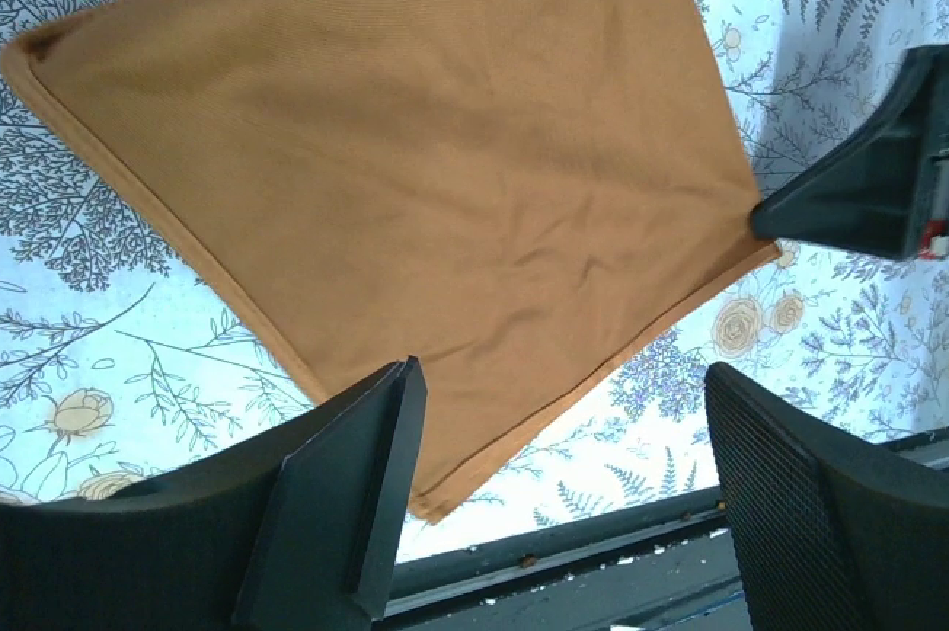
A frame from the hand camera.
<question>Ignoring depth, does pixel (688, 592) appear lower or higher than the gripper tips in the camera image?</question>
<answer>Lower.</answer>
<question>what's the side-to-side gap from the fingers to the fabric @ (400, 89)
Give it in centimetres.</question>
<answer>7 cm to the left.</answer>
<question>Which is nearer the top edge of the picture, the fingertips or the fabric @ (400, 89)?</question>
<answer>The fabric @ (400, 89).</answer>
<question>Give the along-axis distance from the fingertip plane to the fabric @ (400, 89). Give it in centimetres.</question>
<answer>14 cm.</answer>
